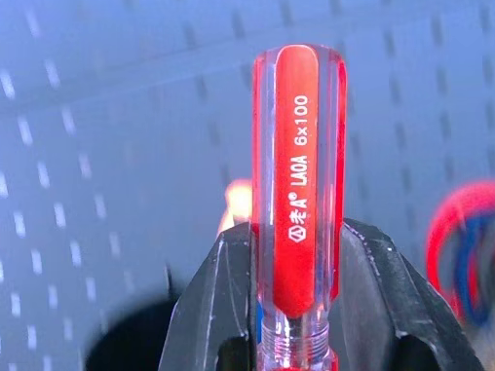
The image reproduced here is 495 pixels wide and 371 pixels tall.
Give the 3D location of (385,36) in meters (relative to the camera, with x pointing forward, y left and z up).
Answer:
(0.195, -0.070, 0.076)

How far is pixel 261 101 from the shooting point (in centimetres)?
9.9

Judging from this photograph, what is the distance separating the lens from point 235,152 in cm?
21.3

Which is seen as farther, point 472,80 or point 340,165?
point 472,80

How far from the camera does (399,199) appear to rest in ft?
0.701

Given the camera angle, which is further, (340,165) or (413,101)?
(413,101)

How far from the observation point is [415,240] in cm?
21.9

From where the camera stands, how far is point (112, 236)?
0.229m

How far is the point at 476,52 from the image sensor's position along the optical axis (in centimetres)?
19.6

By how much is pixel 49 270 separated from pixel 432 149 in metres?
0.235

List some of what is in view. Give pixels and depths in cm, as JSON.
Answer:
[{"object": "red screwdriver", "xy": [295, 209], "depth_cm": 9.4}]

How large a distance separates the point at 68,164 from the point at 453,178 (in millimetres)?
214

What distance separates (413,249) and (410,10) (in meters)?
0.130

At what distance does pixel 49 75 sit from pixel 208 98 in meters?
0.083

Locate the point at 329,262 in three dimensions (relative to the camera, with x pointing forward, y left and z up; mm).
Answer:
(96, -21, -20)

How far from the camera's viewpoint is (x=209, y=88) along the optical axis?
204 mm

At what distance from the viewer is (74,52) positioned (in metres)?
0.202

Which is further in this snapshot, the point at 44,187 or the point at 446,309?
the point at 44,187
